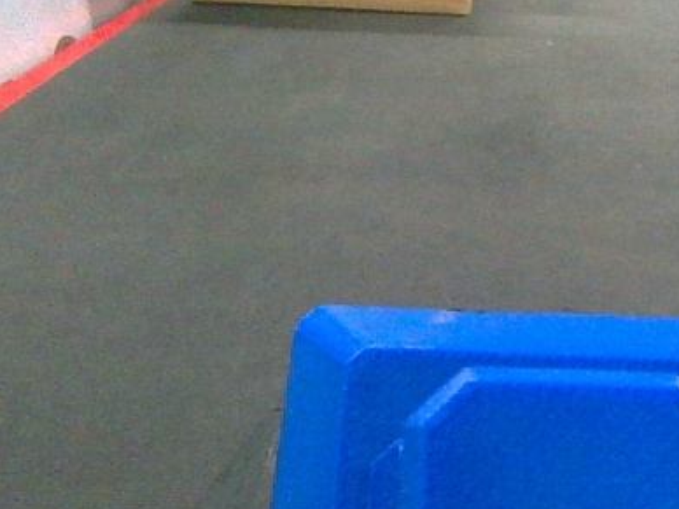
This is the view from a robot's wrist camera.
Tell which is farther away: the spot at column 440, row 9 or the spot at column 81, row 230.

the spot at column 440, row 9

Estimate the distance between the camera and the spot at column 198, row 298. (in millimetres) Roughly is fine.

496 mm

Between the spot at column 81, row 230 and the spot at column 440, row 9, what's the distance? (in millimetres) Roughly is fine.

749 mm

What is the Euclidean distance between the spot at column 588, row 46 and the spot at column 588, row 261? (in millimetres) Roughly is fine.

587 mm

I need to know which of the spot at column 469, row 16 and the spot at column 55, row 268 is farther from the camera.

the spot at column 469, row 16

